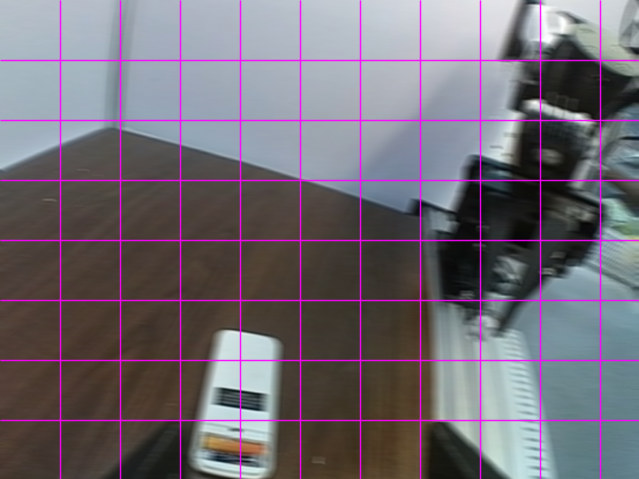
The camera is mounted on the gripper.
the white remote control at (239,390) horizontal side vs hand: Left.
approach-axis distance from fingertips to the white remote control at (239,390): 14.1 cm.
